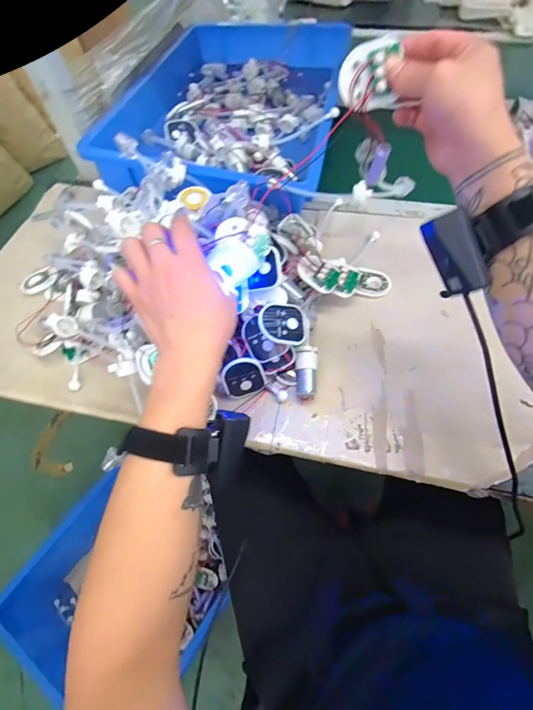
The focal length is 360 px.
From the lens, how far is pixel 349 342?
0.475 meters

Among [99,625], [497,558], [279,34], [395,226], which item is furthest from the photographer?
[279,34]

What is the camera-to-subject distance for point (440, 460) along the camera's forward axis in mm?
395

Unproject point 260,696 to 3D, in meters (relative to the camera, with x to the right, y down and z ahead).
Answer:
(-0.006, 0.368, 0.382)

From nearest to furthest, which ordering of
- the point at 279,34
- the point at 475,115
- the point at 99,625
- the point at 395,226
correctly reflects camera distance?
the point at 99,625
the point at 475,115
the point at 395,226
the point at 279,34

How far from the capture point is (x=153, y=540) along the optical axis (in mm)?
255

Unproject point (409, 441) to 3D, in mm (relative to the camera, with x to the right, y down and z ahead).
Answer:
(164, 99, 406)

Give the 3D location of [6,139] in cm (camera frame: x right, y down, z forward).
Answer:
(-153.2, -126.7, 209.0)

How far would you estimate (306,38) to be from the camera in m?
0.850

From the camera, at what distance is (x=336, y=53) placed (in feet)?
2.733

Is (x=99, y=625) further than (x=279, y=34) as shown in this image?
No

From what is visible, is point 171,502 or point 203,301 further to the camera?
point 203,301

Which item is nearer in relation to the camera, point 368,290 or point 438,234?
point 438,234

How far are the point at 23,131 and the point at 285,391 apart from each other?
2.617m

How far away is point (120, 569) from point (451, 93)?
0.438 m

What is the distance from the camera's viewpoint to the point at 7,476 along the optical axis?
1332 millimetres

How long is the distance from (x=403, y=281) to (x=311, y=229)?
16.6 cm

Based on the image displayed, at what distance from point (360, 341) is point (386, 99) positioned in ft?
0.862

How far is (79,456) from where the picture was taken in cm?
124.5

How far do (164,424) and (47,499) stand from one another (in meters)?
1.160

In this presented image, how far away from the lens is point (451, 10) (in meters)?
1.124

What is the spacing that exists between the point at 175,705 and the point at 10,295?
60.3cm

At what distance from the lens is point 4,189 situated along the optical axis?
196.4 cm
